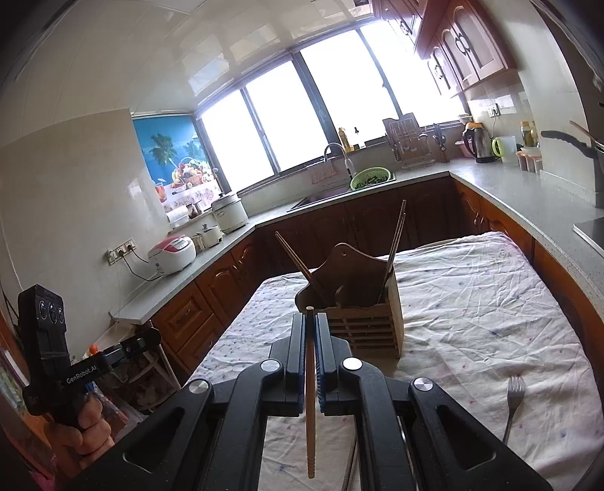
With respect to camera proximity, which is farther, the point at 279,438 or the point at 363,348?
the point at 363,348

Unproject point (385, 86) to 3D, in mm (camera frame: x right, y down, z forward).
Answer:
(695, -1525, 1549)

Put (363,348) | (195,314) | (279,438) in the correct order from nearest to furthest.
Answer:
(279,438) < (363,348) < (195,314)

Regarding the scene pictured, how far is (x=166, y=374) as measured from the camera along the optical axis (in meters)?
0.992

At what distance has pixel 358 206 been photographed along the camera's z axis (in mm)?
1431

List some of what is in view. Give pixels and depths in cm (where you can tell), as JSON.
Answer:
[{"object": "table", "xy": [491, 302], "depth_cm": 32.3}, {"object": "light wooden chopstick", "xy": [310, 416]}, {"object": "metal fork", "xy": [513, 404]}]

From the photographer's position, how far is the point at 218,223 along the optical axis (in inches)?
73.50

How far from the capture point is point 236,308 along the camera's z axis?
144.1cm

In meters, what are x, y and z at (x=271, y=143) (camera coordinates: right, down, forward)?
(-0.359, -1.188, 2.166)

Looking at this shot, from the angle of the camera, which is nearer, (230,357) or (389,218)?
(230,357)

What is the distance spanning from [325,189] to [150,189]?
1.510m

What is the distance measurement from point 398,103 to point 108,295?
8.814 feet

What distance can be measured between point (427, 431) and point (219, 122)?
2.850 meters

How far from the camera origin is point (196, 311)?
1.158 metres

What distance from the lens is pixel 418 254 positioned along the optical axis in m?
0.576

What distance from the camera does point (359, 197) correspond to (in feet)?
4.588

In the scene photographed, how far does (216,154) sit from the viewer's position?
7.800 feet

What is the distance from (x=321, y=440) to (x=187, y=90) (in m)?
2.627
